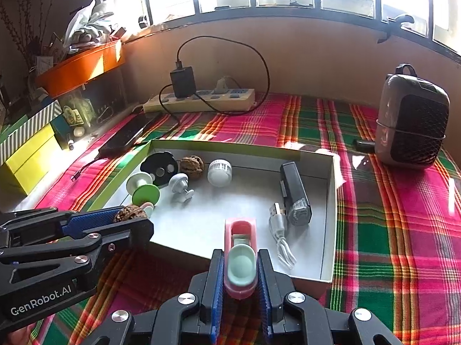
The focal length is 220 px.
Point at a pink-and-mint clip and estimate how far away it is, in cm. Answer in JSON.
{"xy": [240, 241], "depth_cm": 11.8}
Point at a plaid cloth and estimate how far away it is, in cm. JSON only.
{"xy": [417, 258], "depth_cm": 16.0}
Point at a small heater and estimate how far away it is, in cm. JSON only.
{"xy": [413, 108], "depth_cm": 18.6}
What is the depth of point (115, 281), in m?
0.18
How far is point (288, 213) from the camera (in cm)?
19.5
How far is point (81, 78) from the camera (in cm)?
34.9
